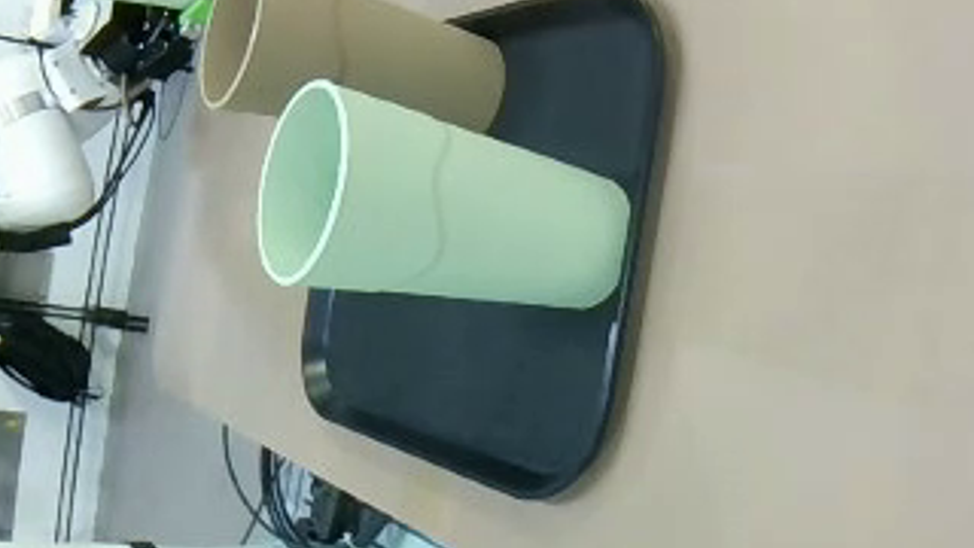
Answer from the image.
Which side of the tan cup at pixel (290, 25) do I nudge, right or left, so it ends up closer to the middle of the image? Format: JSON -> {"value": "left"}
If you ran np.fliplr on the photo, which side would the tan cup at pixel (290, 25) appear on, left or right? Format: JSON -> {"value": "right"}
